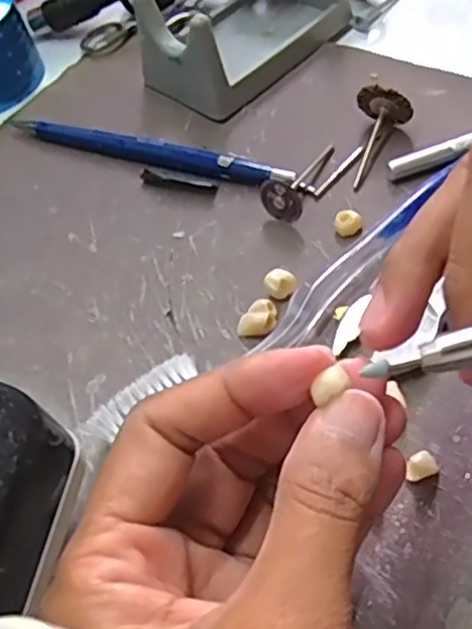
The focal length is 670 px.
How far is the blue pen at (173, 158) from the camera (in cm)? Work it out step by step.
Edges: (16, 125), (292, 182)
True size across the line of sight: about 11.9 cm
Size in the image = sqrt((292 - 16)^2 + (182 - 125)^2) = 282 px
Distance from the camera = focal length * true size / size in the image = 670 * 11.9 / 282 = 28.3 cm
